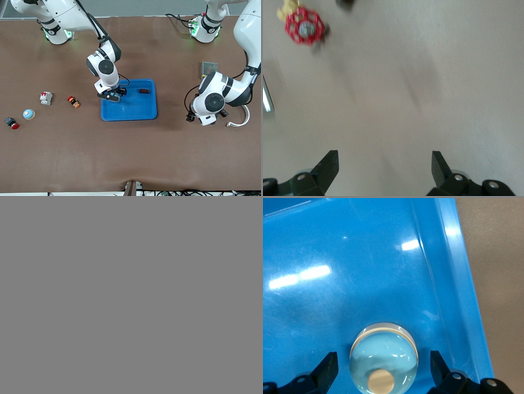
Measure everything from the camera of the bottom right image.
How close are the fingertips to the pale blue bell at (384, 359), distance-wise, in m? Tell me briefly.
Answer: Right now, the pale blue bell at (384, 359) is 0.042 metres from the gripper tips.
